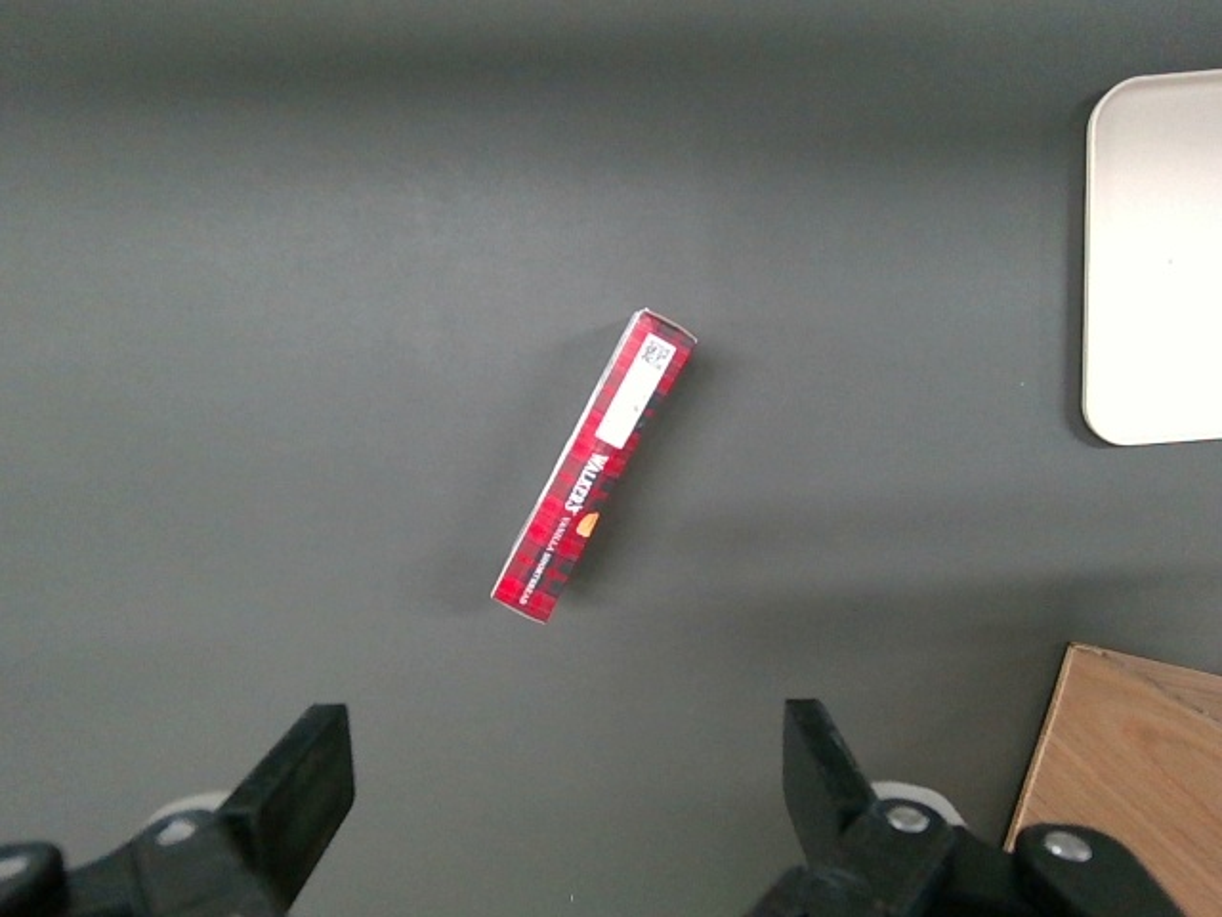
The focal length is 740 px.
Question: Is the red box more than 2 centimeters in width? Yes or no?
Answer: Yes

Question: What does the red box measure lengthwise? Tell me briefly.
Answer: Approximately 21.5 centimeters.

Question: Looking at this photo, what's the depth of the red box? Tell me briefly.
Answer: About 46.5 centimeters from the camera.

